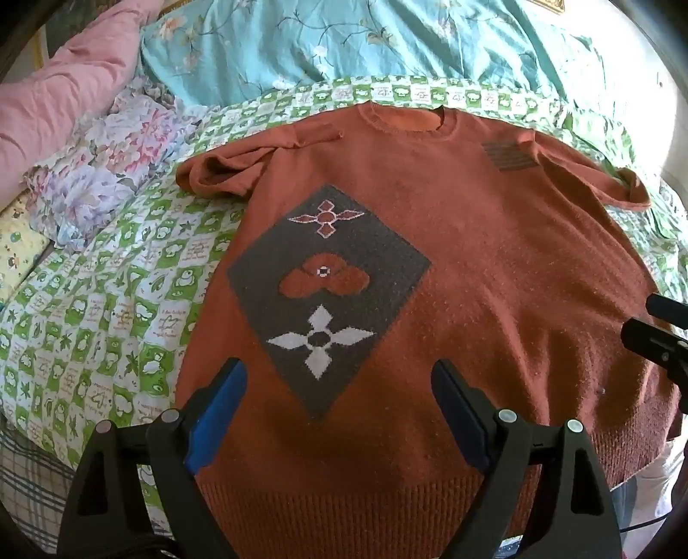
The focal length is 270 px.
[request] farther from camera: the orange sweater at x=473, y=280 or point x=269, y=210?
[reply] point x=269, y=210
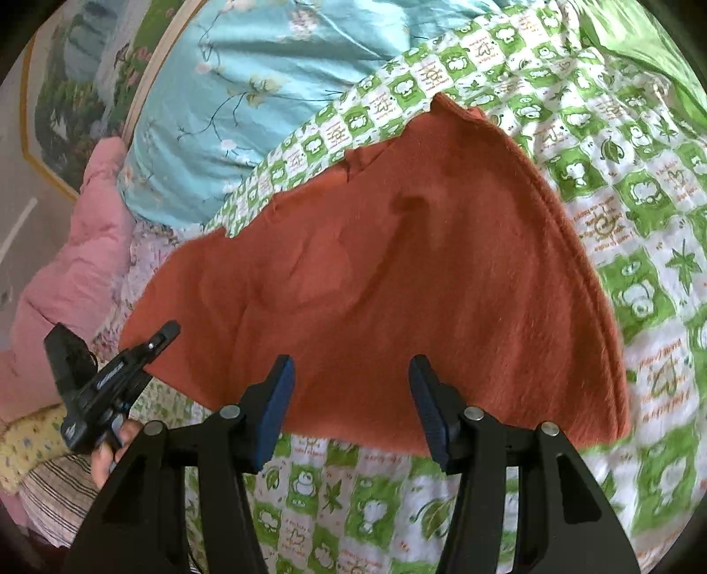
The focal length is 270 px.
[request] farther from camera: the light blue floral duvet at x=230, y=89 or the rust-orange fleece garment at x=398, y=273?
[reply] light blue floral duvet
